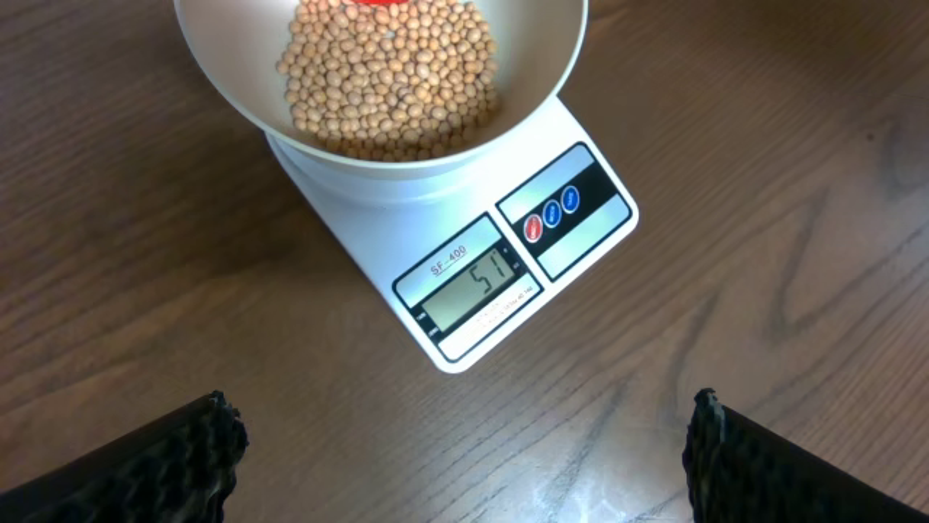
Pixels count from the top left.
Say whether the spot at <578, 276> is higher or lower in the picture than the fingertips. higher
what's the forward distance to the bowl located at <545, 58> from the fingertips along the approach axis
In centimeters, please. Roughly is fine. 17 cm
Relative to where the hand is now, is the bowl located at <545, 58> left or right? right
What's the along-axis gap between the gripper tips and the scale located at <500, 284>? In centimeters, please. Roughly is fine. 16 cm
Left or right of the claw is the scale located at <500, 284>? right
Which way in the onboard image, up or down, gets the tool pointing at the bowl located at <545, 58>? up
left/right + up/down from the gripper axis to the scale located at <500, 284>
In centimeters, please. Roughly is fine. 2 cm to the right, then 5 cm down
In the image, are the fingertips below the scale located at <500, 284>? yes
